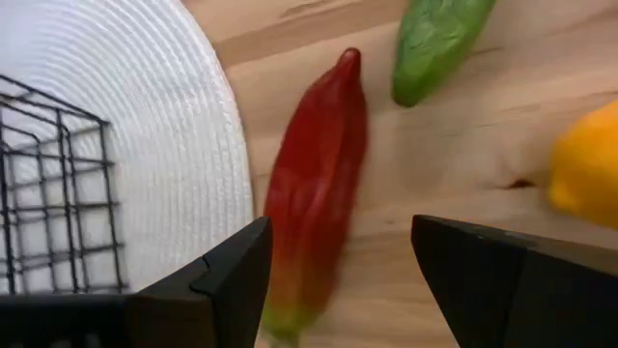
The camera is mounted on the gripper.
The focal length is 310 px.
On which side of the gripper does the red chili pepper appear in the picture, right or left?
Left
To get to the yellow fruit seen at (589, 165), must the red chili pepper move right or left in the picture?
Right
